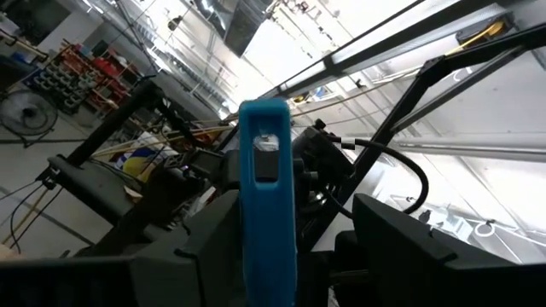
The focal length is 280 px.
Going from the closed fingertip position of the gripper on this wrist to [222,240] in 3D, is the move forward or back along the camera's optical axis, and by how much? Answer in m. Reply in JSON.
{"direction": "back", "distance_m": 0.031}

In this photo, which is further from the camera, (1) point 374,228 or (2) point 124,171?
(2) point 124,171

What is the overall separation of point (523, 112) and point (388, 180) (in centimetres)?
161.6

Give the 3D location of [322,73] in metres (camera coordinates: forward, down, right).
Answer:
(1.506, -0.446, 0.256)

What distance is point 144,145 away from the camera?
1.172 m

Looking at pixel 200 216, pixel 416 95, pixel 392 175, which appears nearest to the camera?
pixel 200 216

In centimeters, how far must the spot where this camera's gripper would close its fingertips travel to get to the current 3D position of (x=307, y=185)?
18.4

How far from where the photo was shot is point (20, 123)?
2.837 m

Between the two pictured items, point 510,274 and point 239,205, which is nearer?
point 510,274

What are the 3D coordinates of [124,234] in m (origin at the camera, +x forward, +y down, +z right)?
(0.535, 0.154, -0.295)

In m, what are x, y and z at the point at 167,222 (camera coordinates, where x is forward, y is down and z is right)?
(0.554, 0.135, -0.217)

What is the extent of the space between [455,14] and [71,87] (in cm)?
408.8

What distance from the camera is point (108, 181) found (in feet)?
3.489

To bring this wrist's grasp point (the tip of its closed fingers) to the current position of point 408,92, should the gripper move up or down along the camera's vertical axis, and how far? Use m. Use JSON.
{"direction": "up", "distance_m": 0.152}

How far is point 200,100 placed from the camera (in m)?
3.901

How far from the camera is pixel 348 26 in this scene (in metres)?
1.720

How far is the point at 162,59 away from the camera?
3.836 meters

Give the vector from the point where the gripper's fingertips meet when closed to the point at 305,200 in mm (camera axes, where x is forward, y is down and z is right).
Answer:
(185, 29, 22)

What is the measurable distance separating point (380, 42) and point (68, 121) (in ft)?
12.510

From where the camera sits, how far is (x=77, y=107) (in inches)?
137.34

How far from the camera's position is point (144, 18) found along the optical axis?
353.3 cm

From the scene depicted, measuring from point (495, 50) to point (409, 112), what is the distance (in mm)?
167

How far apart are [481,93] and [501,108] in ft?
0.412

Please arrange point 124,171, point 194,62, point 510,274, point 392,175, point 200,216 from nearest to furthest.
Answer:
point 510,274, point 200,216, point 124,171, point 392,175, point 194,62

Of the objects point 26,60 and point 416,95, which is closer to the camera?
point 416,95

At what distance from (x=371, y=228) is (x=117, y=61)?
446.6 centimetres

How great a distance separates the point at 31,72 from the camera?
313.4 cm
